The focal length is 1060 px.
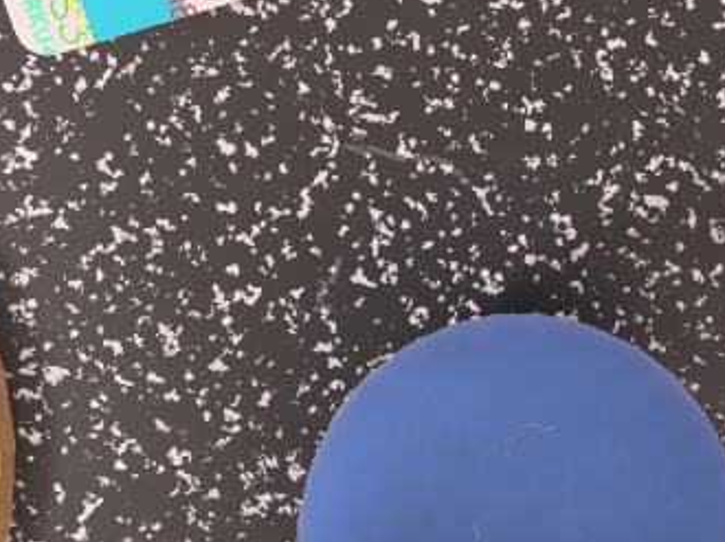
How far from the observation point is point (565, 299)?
11.1 centimetres

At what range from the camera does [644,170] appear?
0.351 ft

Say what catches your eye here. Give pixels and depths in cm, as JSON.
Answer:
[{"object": "ball", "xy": [521, 538], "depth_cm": 7.7}]

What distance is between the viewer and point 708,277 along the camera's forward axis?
0.109 metres

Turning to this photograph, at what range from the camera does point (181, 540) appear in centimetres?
12.2

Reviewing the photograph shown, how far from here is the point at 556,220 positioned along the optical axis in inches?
4.30
